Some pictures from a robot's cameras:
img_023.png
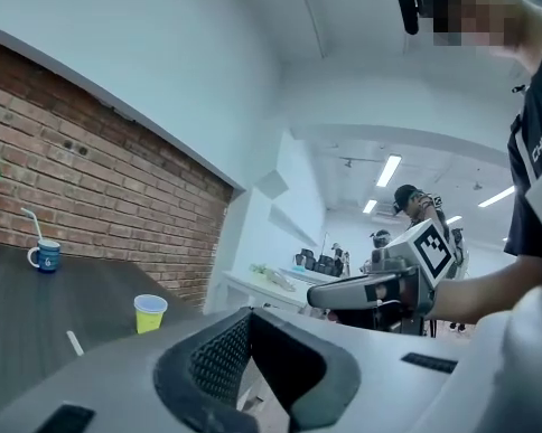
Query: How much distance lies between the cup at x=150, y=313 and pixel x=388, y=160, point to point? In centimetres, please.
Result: ~363 centimetres
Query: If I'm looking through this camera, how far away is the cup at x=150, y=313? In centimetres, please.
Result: ~28 centimetres
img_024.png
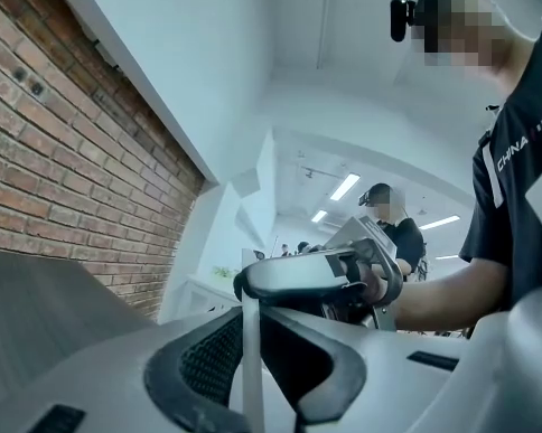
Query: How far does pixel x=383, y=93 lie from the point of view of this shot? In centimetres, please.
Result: ~160 centimetres
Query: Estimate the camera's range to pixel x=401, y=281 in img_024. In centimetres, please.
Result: ~14 centimetres
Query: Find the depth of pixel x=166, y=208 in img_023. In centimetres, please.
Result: ~88 centimetres
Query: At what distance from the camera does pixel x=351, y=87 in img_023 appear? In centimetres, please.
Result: ~139 centimetres
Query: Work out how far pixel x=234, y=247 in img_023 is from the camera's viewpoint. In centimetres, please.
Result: ~130 centimetres
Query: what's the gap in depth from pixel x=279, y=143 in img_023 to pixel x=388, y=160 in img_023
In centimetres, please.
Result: ~133 centimetres
